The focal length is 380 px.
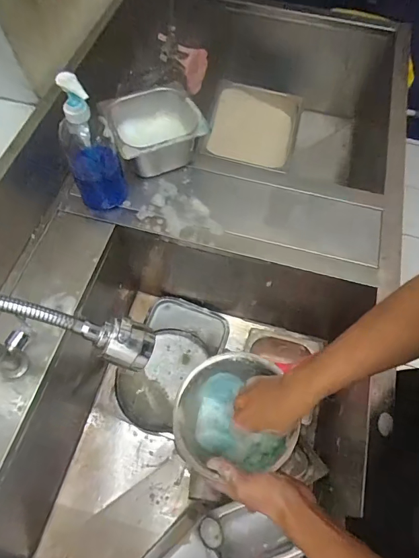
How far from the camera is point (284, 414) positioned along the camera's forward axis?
473mm

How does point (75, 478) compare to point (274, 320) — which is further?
point (274, 320)

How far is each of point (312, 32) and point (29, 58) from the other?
91.7 cm

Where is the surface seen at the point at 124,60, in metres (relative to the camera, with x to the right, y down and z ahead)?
(-0.229, -0.588, 1.031)

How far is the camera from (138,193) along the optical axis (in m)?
0.785

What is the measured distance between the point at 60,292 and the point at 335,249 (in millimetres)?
519

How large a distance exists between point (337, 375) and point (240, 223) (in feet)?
1.314

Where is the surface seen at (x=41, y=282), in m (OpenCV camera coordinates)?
(-0.299, 0.007, 0.684)

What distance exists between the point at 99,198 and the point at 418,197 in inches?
72.16

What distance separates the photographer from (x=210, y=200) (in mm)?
788

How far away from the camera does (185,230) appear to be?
759 mm

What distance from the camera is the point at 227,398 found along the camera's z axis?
62.0cm

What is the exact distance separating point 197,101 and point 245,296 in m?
0.747

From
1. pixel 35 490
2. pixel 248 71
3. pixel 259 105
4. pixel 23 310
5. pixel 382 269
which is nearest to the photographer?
pixel 23 310

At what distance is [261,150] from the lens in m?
1.397

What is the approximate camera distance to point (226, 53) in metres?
1.402

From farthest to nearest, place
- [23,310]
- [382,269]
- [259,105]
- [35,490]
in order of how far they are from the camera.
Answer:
[259,105] > [35,490] > [382,269] > [23,310]

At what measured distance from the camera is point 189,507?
797 mm

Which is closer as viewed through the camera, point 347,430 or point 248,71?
point 347,430

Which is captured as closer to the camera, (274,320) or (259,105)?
(274,320)

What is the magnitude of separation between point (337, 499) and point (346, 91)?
1.267 m

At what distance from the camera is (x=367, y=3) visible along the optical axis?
2.078 metres

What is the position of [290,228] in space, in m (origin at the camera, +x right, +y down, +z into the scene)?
(0.161, -0.099, 0.756)
